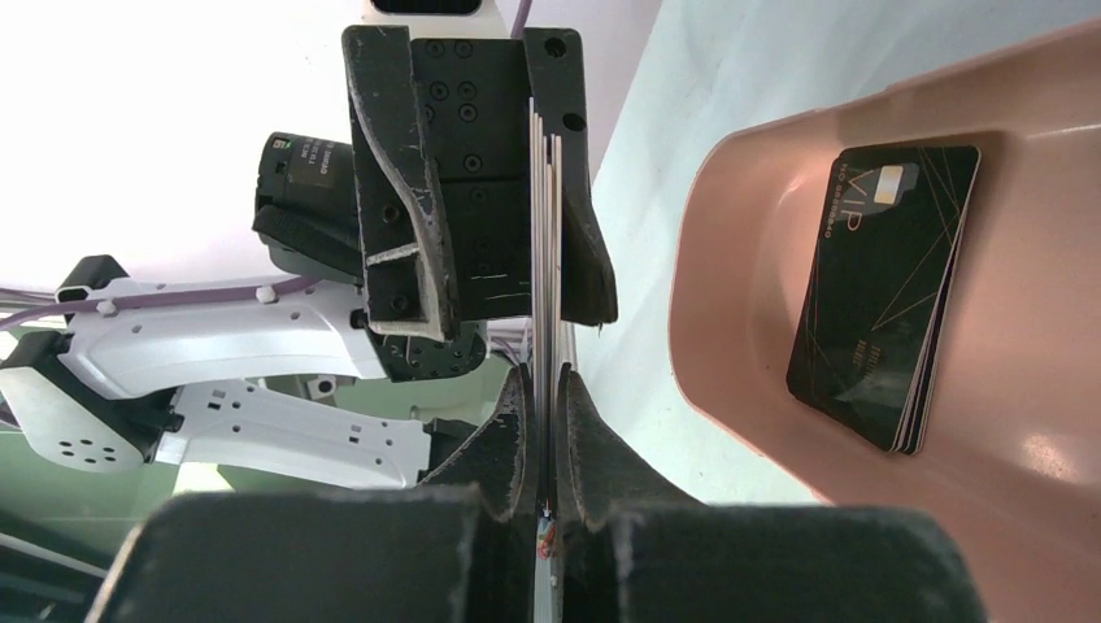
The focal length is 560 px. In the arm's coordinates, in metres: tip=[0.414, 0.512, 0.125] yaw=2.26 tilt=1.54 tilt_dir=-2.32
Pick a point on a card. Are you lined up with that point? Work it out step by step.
Card: at (861, 369)
Spot straight below the gripper: (861, 405)
Error right in the image ≈ 0.004 m
Error up in the image ≈ 0.010 m
Image right, in the arm's axes = (cos(yaw), sin(yaw)) = (cos(2.26), sin(2.26)) = (-0.636, 0.772)
Image up, in the arm's axes = (-sin(yaw), cos(yaw)) = (-0.772, -0.636)
Move = error right * image right + error up * image up = 0.004 * (-0.636, 0.772) + 0.010 * (-0.772, -0.636) = (-0.010, -0.003) m
New position = tip + move = (0.414, 0.512) + (-0.010, -0.003) = (0.404, 0.509) m
Distance to move = sqrt((-0.010)^2 + (-0.003)^2) = 0.010 m
Lined up (within 0.02 m)? 0.010 < 0.02, so yes
